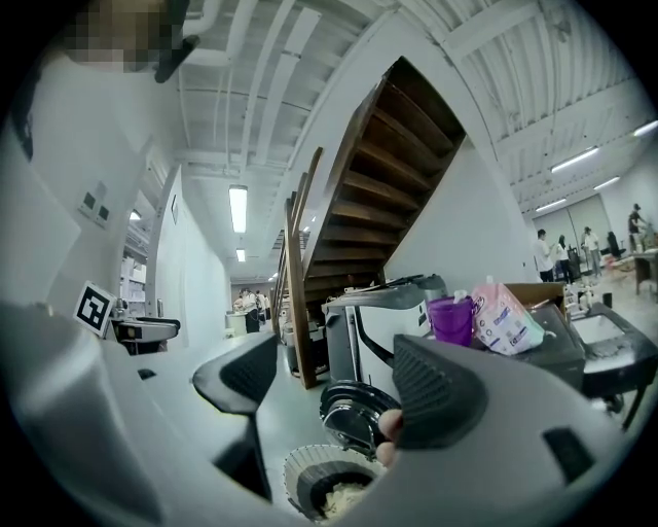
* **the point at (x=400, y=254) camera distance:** 2037 millimetres
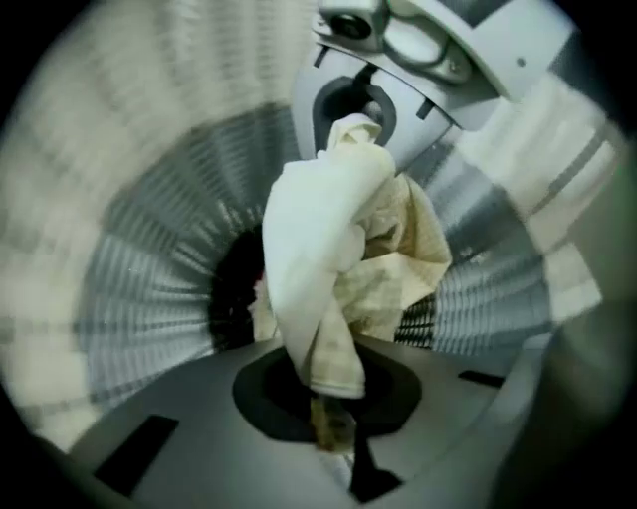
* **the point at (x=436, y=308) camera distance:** 171 millimetres
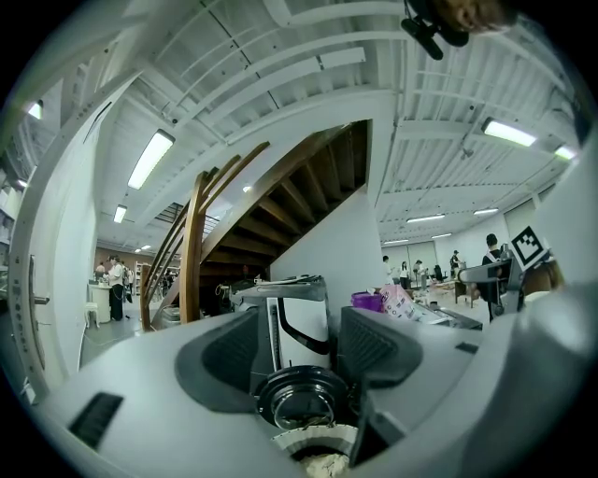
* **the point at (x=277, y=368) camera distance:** 738 millimetres
